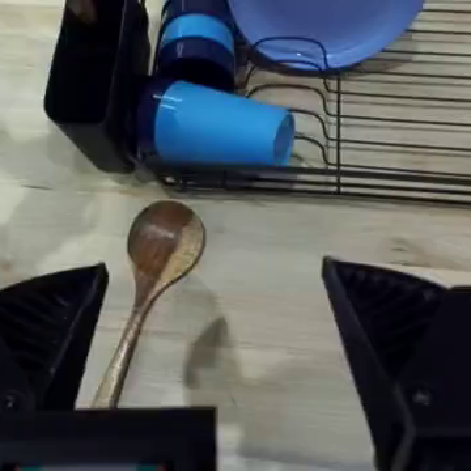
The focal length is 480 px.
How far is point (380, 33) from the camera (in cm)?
45.7
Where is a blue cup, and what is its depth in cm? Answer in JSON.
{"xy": [204, 126], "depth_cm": 38.7}
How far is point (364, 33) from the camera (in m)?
0.46
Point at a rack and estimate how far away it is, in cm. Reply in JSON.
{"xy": [452, 123], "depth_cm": 47.9}
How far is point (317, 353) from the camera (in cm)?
42.2
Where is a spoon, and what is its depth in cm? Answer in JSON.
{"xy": [166, 240], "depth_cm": 44.5}
